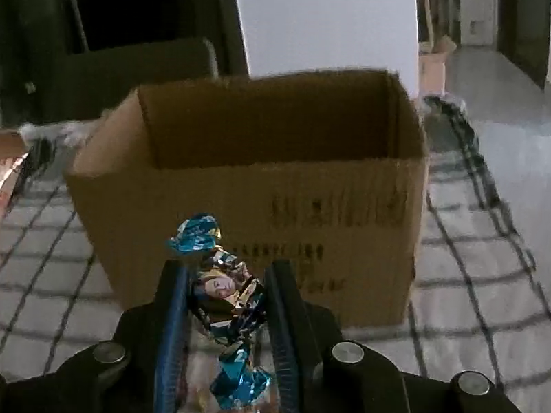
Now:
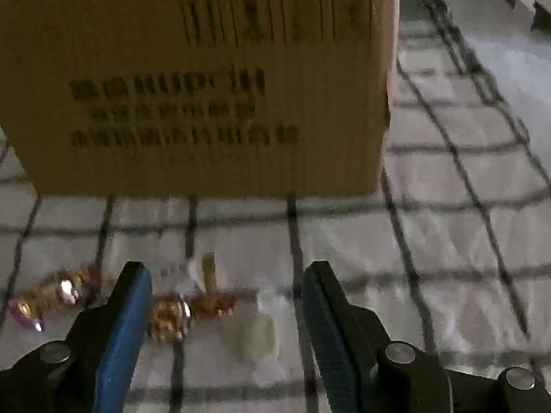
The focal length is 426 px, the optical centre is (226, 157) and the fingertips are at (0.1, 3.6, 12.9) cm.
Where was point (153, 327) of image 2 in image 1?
out of view
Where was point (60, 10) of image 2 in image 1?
[164, 187]
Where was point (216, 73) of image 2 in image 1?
[287, 245]
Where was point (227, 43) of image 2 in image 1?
[297, 226]
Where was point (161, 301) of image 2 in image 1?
[240, 409]
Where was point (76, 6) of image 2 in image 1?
[179, 187]
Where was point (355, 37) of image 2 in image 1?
[392, 224]
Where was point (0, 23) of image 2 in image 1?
[110, 188]
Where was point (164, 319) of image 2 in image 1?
out of view
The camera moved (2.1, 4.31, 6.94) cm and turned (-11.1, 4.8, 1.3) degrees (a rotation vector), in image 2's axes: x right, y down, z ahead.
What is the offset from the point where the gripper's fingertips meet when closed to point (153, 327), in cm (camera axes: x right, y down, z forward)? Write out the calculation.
Same point in image 1: out of view, so can't triangulate
Estimated depth ≈ 19.1 cm
Right of the camera ≈ -3.5 cm
Down from the camera ≈ 8.1 cm
Offset = (right, down, depth) - fingertips = (-3.5, 8.1, 19.1) - (0.1, 3.6, 12.9) = (-3.6, 4.5, 6.2) cm
If I closed now, would that point be between the fingertips? no
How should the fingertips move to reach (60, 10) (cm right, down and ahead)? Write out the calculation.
Same point in image 1: (164, 187)
Lens distortion: too large to triangulate
Estimated depth ≈ 18.3 cm
Right of the camera ≈ -7.9 cm
Down from the camera ≈ -7.0 cm
Offset = (right, down, depth) - fingertips = (-7.9, -7.0, 18.3) - (0.1, 3.6, 12.9) = (-8.0, -10.6, 5.4) cm
If I closed now, would that point be between the fingertips? no
